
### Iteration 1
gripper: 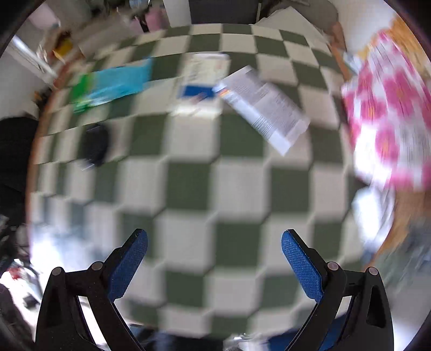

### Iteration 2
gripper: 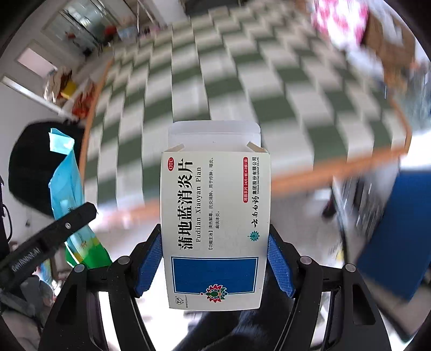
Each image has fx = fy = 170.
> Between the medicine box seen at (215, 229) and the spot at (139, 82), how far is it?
467 mm
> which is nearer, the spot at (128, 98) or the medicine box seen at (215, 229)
The medicine box seen at (215, 229)
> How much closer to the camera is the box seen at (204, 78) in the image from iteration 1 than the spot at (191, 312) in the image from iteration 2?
657 mm
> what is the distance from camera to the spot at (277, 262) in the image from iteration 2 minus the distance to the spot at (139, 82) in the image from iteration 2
-288 mm
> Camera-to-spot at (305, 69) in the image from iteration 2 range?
255 mm
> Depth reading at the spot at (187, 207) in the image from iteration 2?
108 mm
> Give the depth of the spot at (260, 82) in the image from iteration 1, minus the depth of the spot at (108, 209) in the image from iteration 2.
-84 mm
